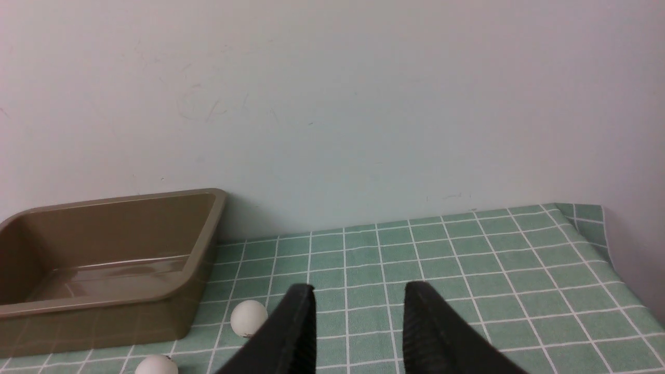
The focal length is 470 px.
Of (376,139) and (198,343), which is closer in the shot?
(198,343)

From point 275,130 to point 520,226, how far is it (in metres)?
0.35

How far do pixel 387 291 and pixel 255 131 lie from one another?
0.877 feet

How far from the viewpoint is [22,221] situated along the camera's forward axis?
64.8 cm

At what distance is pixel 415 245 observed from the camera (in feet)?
2.08

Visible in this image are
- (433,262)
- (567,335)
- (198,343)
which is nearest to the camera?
(567,335)

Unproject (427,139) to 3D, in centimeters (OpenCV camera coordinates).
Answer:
(11.4, -7.6, 63.3)

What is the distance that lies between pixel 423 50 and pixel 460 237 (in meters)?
0.25

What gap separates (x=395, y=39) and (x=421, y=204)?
238 millimetres

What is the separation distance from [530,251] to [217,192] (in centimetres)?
41.5

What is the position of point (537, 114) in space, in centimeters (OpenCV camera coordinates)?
(25.5, -10.6, 62.1)

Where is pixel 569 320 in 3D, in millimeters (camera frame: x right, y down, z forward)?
(232, 128, 486)

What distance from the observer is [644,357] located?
435 millimetres

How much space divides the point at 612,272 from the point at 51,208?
720 mm

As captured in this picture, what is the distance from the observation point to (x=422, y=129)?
0.63m

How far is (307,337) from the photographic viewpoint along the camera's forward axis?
4.07 inches

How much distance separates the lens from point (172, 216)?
0.65m

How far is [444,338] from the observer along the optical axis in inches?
3.42

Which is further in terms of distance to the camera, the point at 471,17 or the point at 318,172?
the point at 318,172

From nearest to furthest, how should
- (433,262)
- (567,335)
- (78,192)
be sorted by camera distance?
(567,335) < (433,262) < (78,192)

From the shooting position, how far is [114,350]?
0.53 meters

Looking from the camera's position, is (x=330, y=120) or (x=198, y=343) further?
(x=330, y=120)

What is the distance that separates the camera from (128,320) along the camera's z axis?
1.634 ft
